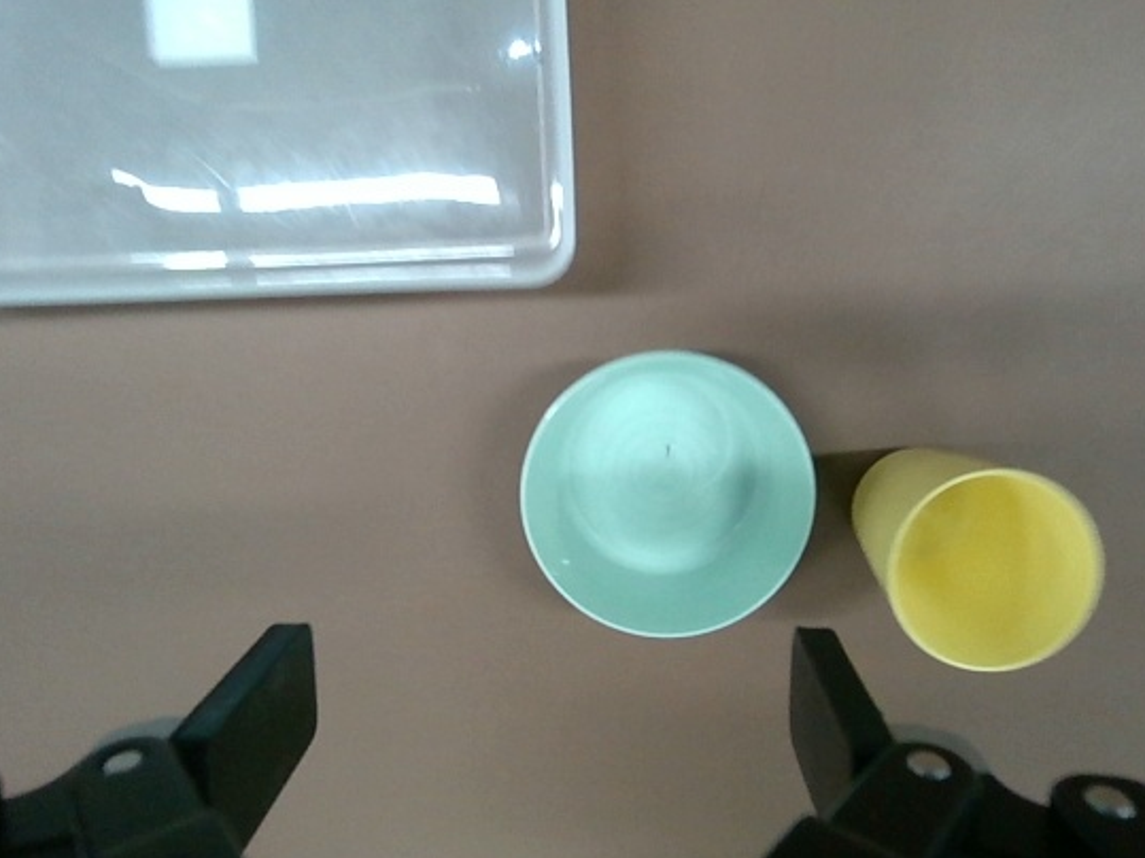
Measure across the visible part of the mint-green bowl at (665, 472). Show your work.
Physical span ≈ 12.2 cm
Opposite edges: (521, 493), (814, 493)
Span in the image = 814 - 521 = 293 px
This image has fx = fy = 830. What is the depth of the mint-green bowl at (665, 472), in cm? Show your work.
Depth = focal length * physical span / span in the image = 830 * 12.2 / 293 = 34.6 cm
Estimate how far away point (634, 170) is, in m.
0.360
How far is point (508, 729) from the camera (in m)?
0.391
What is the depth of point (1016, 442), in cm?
37.3
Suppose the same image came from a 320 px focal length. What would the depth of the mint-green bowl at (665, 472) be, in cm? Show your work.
Depth = focal length * physical span / span in the image = 320 * 12.2 / 293 = 13.3 cm
